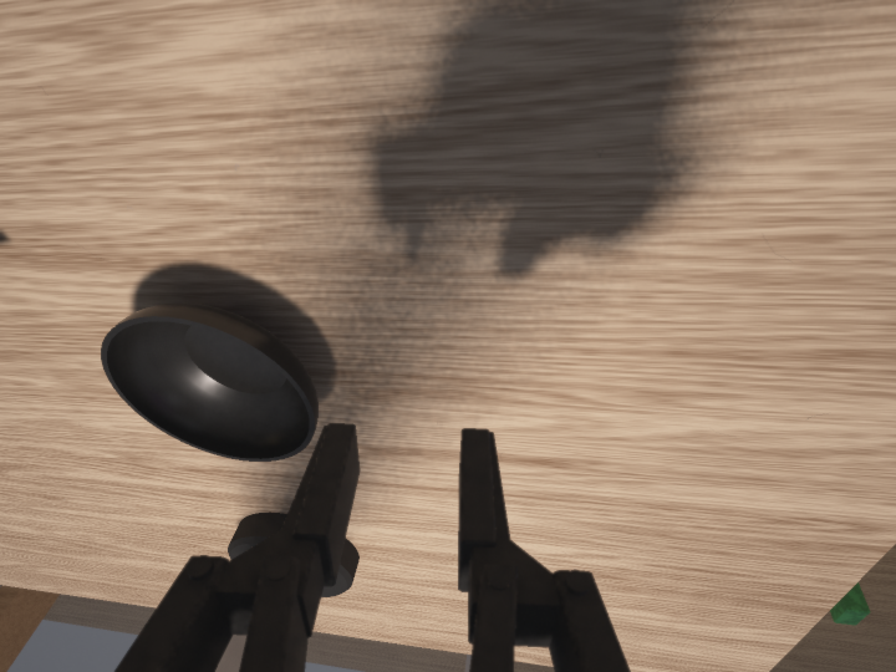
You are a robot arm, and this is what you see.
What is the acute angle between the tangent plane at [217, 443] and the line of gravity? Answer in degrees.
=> 9
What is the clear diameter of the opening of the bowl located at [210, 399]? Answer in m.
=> 0.087
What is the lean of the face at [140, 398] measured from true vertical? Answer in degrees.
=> 9
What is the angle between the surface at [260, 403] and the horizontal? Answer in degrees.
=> 30
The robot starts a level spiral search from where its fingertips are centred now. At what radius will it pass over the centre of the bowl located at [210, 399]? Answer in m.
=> 0.112
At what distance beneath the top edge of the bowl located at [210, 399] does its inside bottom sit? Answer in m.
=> 0.024
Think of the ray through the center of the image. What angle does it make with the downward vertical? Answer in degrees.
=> 44
